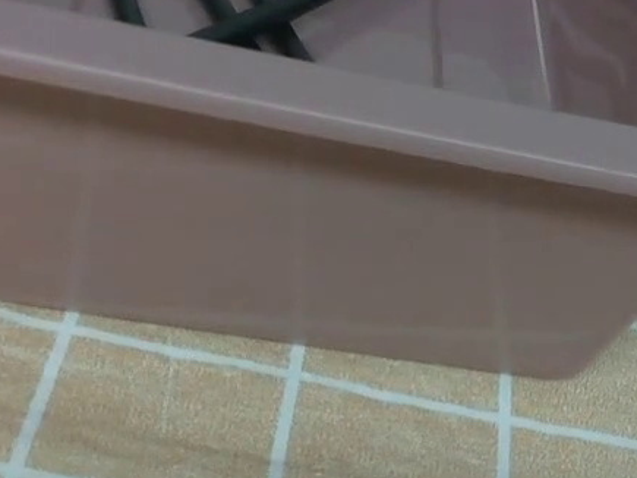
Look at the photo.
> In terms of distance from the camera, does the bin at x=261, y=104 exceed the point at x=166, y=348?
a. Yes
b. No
b.
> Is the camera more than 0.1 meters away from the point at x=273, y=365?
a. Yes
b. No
a.
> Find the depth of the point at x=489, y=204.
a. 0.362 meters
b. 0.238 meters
b.
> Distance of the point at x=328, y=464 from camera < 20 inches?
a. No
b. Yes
b.
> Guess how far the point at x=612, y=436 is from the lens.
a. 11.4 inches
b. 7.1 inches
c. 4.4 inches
a.
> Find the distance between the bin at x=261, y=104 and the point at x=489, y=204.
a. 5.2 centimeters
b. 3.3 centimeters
a.
